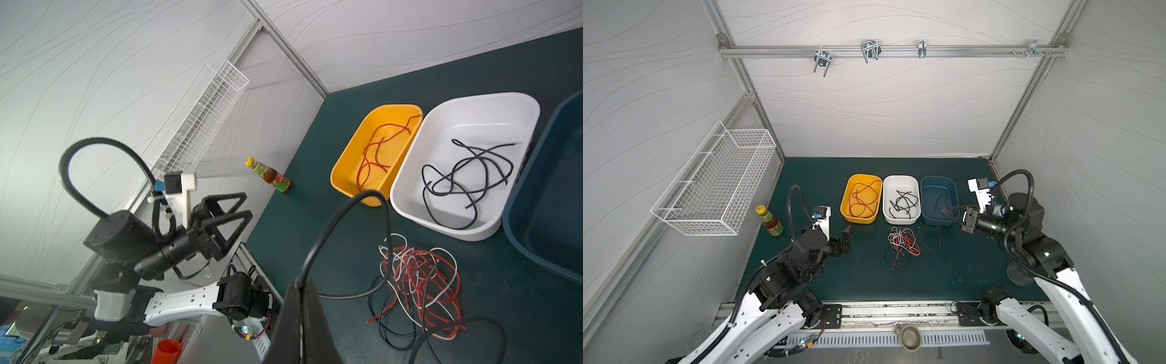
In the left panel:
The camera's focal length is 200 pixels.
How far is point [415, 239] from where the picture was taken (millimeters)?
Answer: ~392 mm.
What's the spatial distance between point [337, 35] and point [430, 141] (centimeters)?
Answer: ~46.6 cm.
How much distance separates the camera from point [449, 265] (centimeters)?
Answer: ~33.6 cm.
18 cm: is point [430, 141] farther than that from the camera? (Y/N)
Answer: Y.
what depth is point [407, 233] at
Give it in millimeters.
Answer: ~408 mm.
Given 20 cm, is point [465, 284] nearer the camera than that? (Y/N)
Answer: N.
